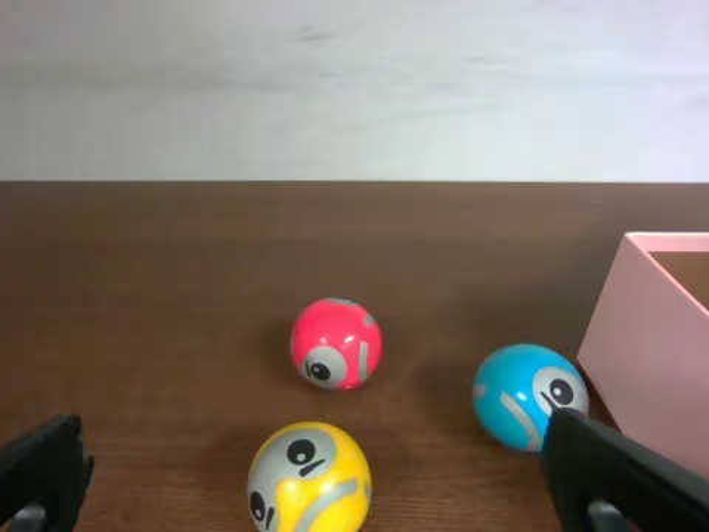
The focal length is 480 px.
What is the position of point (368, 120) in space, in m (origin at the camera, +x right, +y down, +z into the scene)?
(0.016, -0.175, 0.581)

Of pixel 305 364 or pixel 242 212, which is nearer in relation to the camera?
pixel 305 364

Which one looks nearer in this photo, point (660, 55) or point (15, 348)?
point (15, 348)

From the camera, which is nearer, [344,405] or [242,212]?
[344,405]

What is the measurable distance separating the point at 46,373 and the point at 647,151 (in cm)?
67.7

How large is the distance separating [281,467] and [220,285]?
241mm

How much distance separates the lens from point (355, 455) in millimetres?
217

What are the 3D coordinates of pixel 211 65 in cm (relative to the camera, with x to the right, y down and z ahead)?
(-16.5, -23.1, 54.1)

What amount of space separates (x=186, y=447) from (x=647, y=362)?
0.860 feet

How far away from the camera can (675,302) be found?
234mm

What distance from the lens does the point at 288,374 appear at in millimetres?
330

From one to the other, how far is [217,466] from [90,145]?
490 mm

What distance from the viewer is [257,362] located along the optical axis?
33.8 centimetres

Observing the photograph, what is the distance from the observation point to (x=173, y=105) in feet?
1.850

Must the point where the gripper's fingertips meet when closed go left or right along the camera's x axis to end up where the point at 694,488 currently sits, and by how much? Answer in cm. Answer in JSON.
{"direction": "right", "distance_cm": 5.2}

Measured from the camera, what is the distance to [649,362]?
265mm

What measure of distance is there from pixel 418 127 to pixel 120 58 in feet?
1.178

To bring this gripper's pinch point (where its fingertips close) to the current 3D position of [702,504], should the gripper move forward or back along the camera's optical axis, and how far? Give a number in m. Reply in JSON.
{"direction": "back", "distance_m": 0.033}

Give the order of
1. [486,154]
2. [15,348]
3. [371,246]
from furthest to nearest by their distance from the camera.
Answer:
1. [486,154]
2. [371,246]
3. [15,348]

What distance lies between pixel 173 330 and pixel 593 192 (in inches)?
20.05

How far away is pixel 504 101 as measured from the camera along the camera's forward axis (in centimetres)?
57.2

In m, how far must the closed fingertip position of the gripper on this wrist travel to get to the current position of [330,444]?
0.128

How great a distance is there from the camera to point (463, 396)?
319 millimetres

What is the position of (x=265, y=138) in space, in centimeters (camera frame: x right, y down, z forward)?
(-11.1, -15.8, 58.8)

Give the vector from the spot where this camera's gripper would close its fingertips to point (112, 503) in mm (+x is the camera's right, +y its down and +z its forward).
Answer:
(-121, 92, 149)

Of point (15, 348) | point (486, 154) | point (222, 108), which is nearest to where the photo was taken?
point (15, 348)

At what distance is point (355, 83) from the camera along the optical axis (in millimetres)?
557
